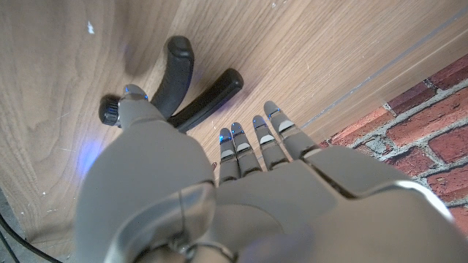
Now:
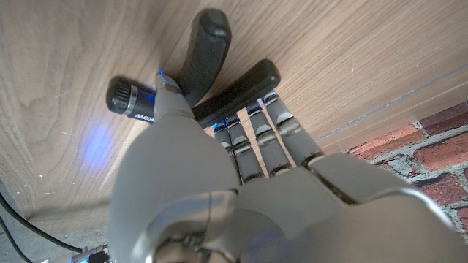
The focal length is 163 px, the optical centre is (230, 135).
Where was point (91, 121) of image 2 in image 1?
[88, 136]
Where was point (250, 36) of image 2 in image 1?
[213, 51]
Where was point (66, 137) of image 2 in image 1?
[66, 153]
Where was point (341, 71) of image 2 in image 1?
[298, 70]
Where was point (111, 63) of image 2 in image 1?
[102, 86]
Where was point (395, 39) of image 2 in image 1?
[335, 39]
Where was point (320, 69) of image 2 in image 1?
[279, 70]
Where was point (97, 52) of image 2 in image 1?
[90, 79]
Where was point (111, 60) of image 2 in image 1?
[101, 83]
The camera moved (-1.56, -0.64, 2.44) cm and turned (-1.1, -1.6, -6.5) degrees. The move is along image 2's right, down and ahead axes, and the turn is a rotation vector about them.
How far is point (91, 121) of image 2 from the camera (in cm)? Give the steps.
Match in image 1: (88, 136)
Lens distortion: small
Corrected for the turn = (88, 136) rotated by (1.1, 1.6, 6.5) degrees = (97, 117)
Disparity in x = 97 − 91 = 6 px, too small to triangulate
Estimated depth ≈ 13.1 cm
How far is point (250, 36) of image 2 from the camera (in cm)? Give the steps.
Match in image 1: (213, 51)
Lens distortion: small, but non-square pixels can throw off triangulation
Estimated depth ≈ 10.3 cm
